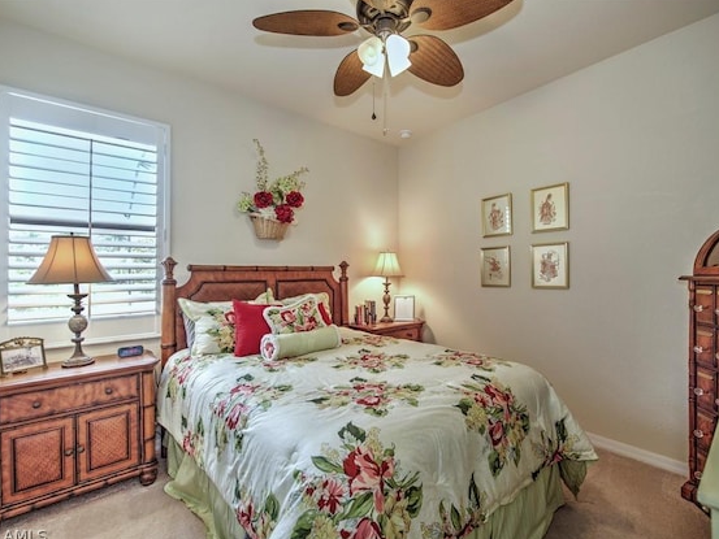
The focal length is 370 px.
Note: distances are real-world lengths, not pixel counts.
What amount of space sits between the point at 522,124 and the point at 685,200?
131 cm

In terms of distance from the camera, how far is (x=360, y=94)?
3.03 meters

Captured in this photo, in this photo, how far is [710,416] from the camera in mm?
1809

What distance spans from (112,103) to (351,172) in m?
2.04

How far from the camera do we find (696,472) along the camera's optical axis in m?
1.85

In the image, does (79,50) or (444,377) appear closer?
(444,377)

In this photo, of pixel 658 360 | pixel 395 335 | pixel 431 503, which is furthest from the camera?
pixel 395 335

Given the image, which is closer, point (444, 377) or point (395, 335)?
point (444, 377)

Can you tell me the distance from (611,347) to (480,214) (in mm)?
1489

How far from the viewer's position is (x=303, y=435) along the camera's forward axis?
123 centimetres

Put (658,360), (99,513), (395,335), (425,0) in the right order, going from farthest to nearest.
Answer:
(395,335)
(658,360)
(99,513)
(425,0)

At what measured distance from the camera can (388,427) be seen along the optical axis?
48.6 inches

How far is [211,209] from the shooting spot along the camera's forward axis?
9.62 ft

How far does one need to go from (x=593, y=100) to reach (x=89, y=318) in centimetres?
376

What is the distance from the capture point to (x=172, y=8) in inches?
82.4

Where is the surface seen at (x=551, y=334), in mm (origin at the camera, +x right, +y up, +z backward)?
(1521, -513, -2844)

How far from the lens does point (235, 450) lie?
145 cm

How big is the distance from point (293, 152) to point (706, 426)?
3.41 metres

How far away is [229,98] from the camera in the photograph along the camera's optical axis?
9.94ft

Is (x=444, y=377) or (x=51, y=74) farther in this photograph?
(x=51, y=74)

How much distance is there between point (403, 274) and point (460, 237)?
85 centimetres

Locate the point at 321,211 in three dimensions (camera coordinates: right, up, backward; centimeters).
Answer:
(-36, 57, -358)

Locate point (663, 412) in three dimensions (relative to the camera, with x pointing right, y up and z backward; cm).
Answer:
(196, -92, -229)
